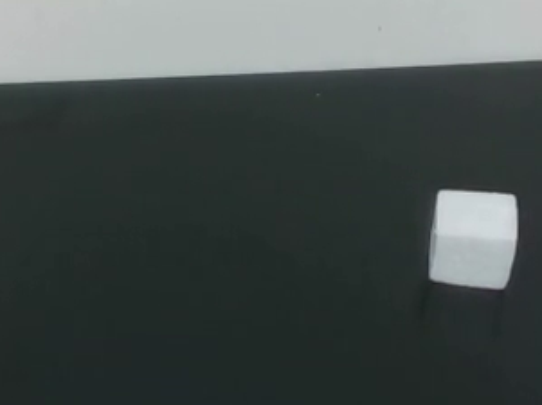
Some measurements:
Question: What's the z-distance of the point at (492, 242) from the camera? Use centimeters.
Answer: 48.7

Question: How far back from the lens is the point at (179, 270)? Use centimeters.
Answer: 50.2

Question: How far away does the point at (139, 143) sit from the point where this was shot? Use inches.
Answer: 23.4

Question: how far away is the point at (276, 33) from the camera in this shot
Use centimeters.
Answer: 65.3

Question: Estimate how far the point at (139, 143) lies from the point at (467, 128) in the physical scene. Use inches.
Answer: 7.1

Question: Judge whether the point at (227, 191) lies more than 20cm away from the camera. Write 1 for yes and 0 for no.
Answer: 1

